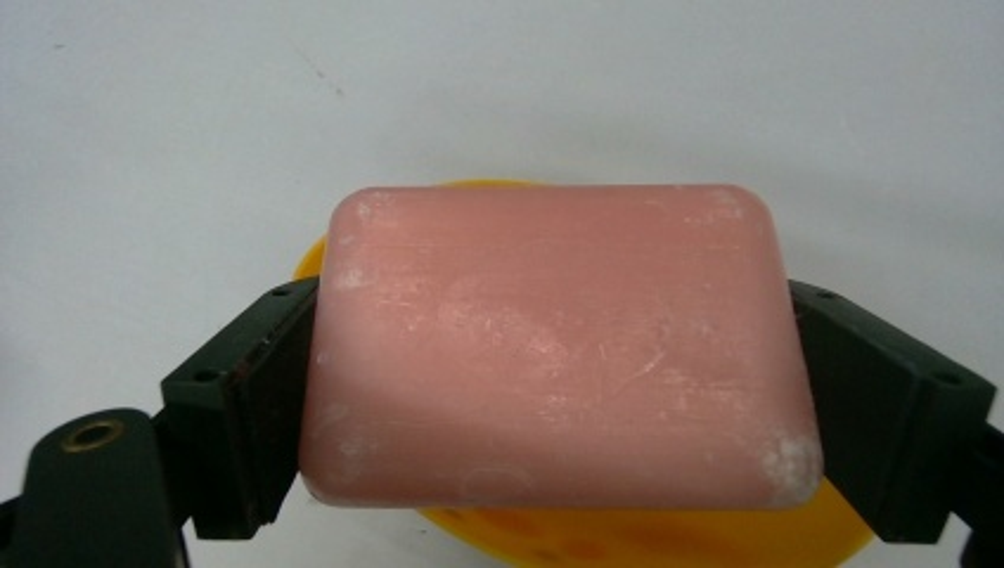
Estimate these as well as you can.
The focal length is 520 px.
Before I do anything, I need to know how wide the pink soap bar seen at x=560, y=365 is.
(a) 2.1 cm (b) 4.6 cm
b
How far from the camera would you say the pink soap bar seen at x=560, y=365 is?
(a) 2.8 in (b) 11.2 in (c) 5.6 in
a
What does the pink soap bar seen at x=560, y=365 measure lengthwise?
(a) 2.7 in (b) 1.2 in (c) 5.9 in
a
